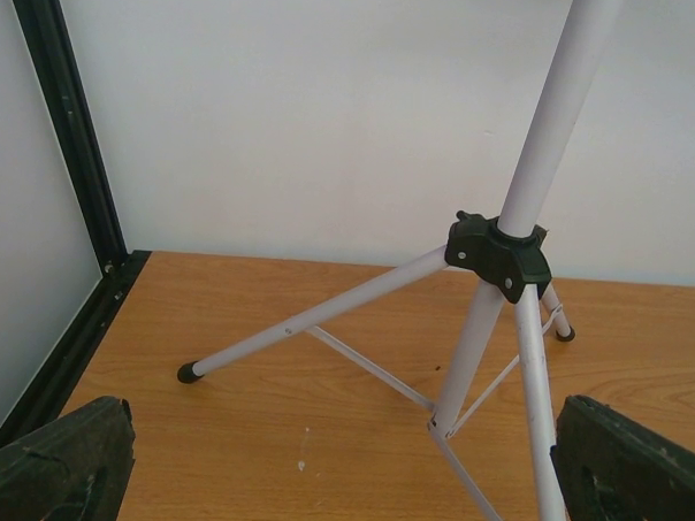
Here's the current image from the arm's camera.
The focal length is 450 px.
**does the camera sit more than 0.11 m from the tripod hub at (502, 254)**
yes

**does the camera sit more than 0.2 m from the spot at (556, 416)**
yes

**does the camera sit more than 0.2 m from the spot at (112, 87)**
yes

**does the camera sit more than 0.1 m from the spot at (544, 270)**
yes

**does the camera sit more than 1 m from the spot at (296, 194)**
no

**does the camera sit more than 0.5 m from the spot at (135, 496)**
no

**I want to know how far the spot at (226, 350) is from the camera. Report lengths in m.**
0.371 m

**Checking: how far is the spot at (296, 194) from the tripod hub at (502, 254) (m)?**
0.364 m

